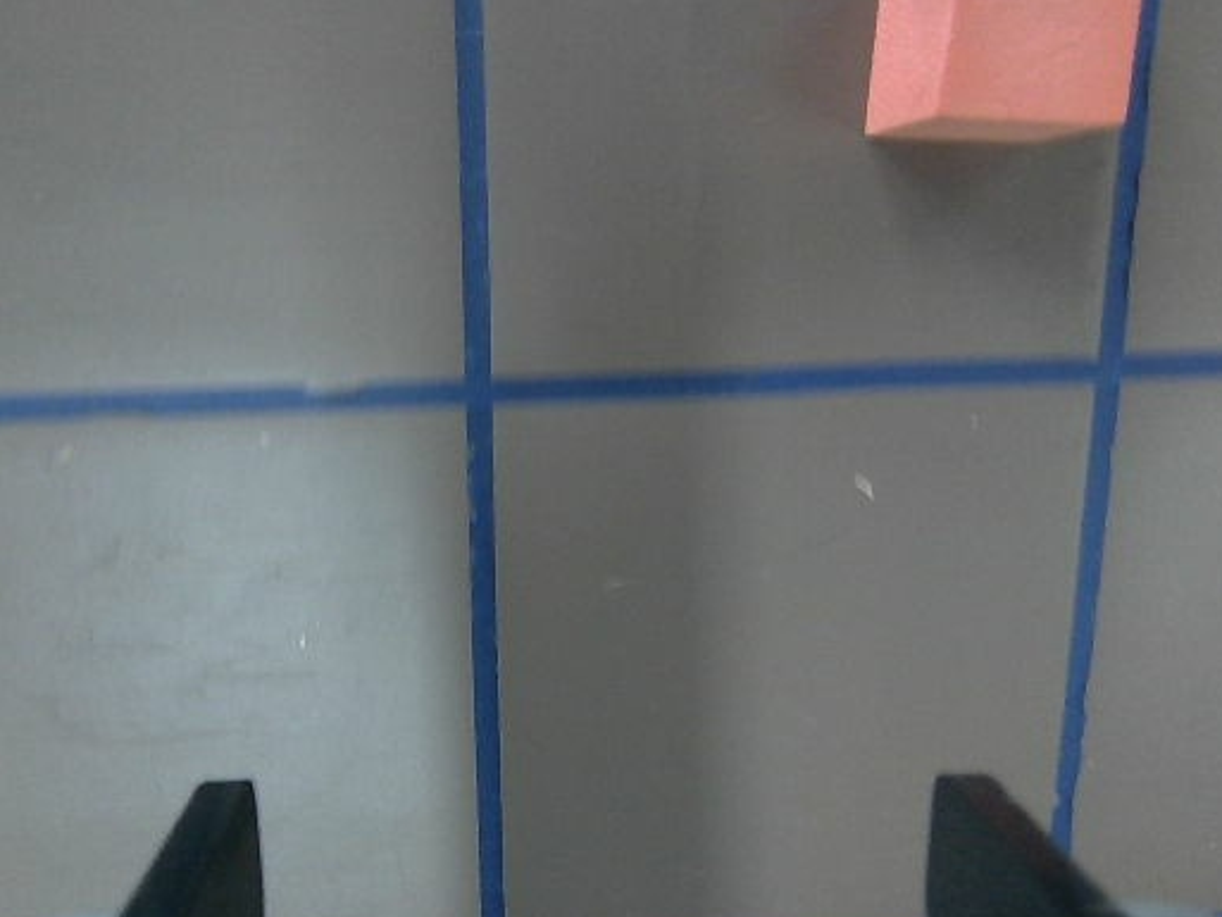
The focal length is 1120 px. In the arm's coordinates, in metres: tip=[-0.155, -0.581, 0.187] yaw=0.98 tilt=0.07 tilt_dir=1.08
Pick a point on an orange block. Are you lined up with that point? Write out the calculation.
Orange block: pixel (999, 48)
Where the gripper would land: (511, 494)
Gap right in the image ≈ 0.139 m
Gap up in the image ≈ 0.137 m
Image right, in the arm's axes = (cos(yaw), sin(yaw)) = (cos(0.98), sin(0.98)) = (0.557, 0.830)
Image up, in the arm's axes = (-sin(yaw), cos(yaw)) = (-0.830, 0.557)
Move = gap right × image right + gap up × image up = 0.139 × (0.557, 0.830) + 0.137 × (-0.830, 0.557) = (-0.036, 0.192) m
Goal = tip + move = (-0.155, -0.581) + (-0.036, 0.192) = (-0.191, -0.389) m
Length of the move = √((-0.036)² + 0.192²) = 0.195 m
Lined up (within 0.02 m)? 0.195 ≥ 0.02, so no
